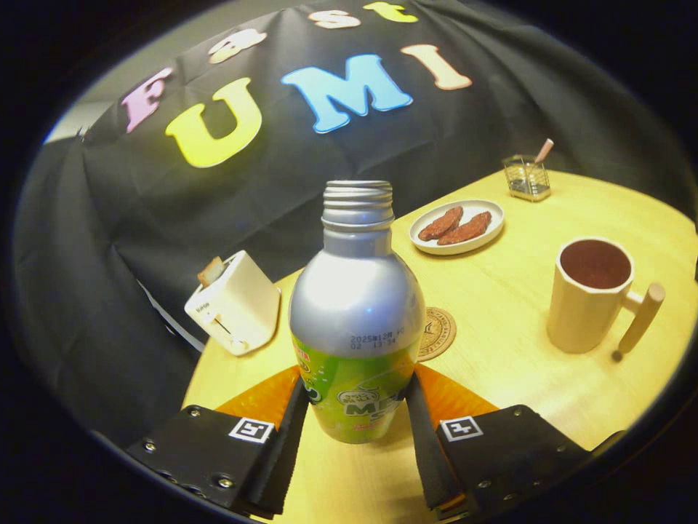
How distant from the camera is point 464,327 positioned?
0.882ft

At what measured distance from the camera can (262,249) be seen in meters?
0.69

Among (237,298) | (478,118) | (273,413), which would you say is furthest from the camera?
(478,118)

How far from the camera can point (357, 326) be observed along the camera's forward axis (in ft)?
0.27

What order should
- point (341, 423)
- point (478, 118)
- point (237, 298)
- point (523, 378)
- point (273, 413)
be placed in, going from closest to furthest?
point (273, 413), point (341, 423), point (523, 378), point (237, 298), point (478, 118)

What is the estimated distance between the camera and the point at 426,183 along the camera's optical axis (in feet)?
2.24

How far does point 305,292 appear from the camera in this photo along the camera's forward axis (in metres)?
0.09

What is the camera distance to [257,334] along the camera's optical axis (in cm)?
40.3

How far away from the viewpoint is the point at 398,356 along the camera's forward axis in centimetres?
8.9

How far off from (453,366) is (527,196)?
0.47m

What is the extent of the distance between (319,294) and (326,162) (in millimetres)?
628

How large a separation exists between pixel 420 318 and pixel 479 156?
843 millimetres

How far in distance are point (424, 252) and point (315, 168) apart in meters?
0.40

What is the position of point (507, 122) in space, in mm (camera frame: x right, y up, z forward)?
(601, 637, 610)

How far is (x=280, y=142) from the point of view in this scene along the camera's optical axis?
571 mm

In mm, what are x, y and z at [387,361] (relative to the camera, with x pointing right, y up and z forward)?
(15, -46, 87)

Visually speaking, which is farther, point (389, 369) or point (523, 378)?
point (523, 378)

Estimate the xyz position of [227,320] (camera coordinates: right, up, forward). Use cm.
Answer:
(-21.4, -11.4, 36.6)

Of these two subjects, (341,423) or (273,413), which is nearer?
(273,413)

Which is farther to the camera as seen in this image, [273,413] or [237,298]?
[237,298]

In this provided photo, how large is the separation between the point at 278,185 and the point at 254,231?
0.17 m

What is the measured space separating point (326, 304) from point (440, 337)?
243 mm

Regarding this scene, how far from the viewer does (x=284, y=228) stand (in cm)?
67.3
